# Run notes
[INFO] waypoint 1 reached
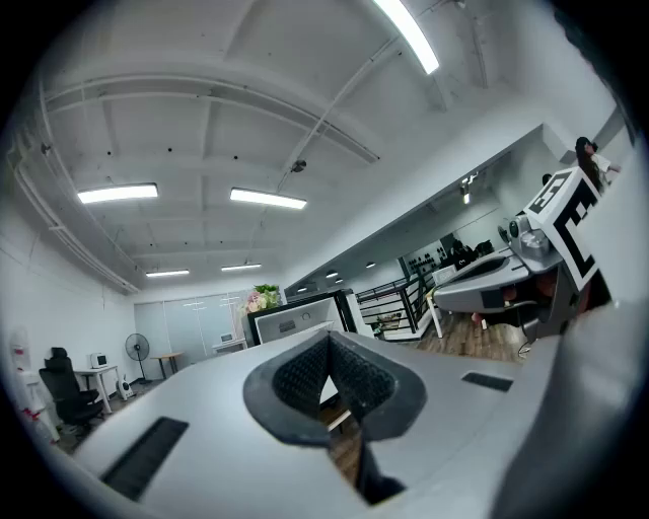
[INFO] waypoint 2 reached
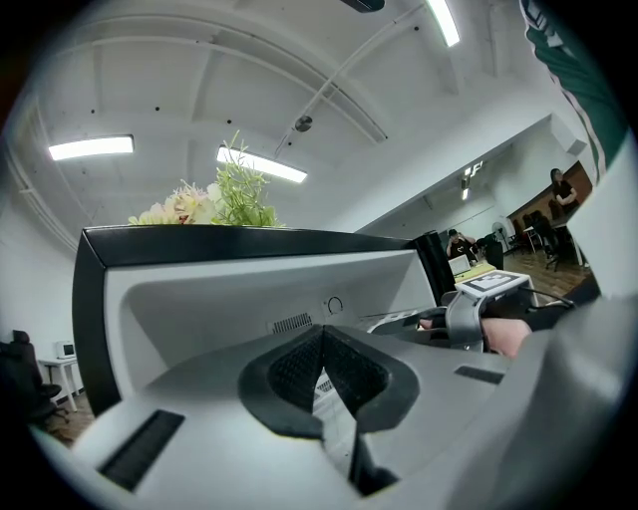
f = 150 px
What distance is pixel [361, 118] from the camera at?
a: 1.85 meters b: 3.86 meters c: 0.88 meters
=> a: 1.85 meters
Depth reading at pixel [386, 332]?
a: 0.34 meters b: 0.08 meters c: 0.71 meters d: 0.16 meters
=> d: 0.16 meters
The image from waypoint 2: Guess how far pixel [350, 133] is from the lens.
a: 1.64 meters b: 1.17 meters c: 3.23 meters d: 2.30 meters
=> d: 2.30 meters
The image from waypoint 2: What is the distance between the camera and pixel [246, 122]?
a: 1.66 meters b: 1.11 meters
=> a: 1.66 meters
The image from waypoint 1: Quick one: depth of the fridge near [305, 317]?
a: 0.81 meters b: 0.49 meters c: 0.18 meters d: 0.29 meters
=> a: 0.81 meters
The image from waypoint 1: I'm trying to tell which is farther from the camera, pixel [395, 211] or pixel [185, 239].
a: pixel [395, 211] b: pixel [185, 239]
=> b: pixel [185, 239]
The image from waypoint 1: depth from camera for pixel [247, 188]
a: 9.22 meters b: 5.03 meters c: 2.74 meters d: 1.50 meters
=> c: 2.74 meters
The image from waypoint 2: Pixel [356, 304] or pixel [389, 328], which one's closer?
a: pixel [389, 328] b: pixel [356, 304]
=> a: pixel [389, 328]
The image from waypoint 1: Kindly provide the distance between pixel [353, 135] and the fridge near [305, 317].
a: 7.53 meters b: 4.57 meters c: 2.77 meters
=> c: 2.77 meters
